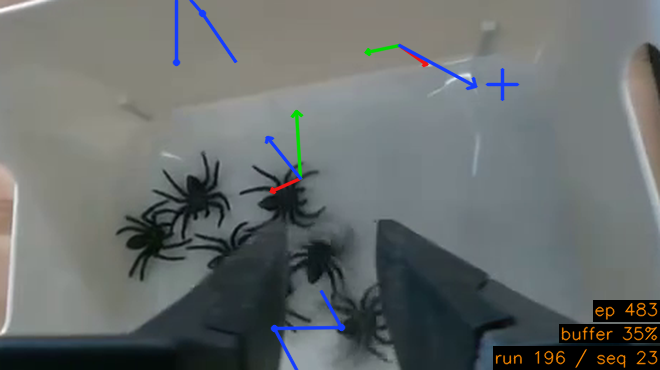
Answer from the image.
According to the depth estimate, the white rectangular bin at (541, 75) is 6 inches from the camera.
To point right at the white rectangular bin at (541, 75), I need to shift 3 inches right and 1 inch up.
